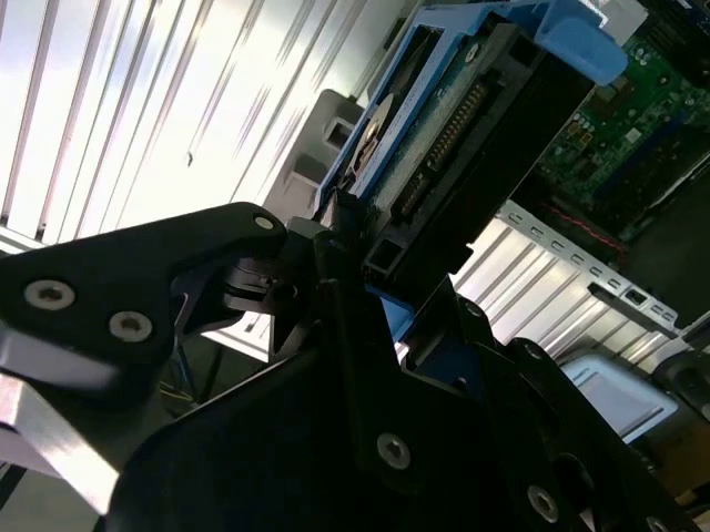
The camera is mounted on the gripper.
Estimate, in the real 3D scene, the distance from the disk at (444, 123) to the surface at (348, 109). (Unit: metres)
0.342 m

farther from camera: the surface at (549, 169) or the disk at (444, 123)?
the surface at (549, 169)

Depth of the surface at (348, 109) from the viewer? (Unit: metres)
0.437 m

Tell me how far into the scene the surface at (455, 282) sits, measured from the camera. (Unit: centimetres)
56.5 cm

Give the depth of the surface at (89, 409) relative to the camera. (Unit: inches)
2.6 in

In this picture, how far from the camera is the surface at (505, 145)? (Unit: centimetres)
11.1 cm

